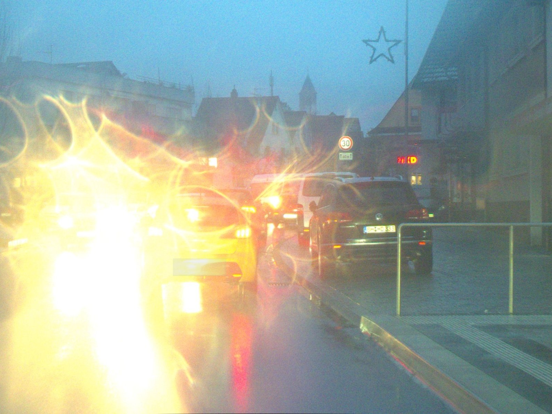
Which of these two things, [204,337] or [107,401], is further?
[204,337]

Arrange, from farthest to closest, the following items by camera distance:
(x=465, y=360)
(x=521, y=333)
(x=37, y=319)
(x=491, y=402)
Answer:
(x=37, y=319) → (x=521, y=333) → (x=465, y=360) → (x=491, y=402)

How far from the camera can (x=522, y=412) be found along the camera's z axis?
7412 millimetres

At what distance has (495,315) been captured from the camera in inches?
553

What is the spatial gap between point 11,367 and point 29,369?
0.48 ft

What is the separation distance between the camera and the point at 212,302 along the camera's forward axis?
16.3 meters

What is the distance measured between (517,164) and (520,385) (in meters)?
26.9

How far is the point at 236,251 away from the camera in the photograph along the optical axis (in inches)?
645

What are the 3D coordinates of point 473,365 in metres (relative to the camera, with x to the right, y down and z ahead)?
(1.56, 1.25, 9.38)

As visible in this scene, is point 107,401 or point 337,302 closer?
point 107,401

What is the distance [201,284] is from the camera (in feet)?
53.3

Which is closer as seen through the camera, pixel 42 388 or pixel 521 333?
pixel 42 388

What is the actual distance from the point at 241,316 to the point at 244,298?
247mm

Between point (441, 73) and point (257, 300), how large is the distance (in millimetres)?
45218

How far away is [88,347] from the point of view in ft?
38.0

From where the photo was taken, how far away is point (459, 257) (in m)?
19.5

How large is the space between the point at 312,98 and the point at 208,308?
105ft

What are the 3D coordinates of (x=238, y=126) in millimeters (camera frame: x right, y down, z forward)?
(-1929, -4120, 61135)

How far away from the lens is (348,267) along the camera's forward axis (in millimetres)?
20056

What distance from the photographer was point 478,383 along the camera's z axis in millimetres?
8523

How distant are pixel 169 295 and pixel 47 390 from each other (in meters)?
7.14

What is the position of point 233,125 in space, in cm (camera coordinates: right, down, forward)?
(-223, -421, 6112)

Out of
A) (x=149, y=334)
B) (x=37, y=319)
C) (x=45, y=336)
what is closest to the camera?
(x=45, y=336)
